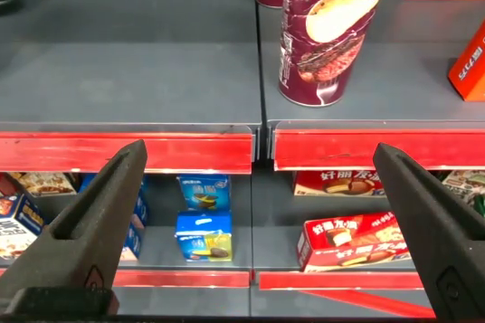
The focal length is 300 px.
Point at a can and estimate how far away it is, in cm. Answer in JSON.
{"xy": [326, 21], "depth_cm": 22.9}
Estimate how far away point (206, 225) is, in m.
0.448
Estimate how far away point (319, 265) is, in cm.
50.0
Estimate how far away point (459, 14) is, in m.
0.380
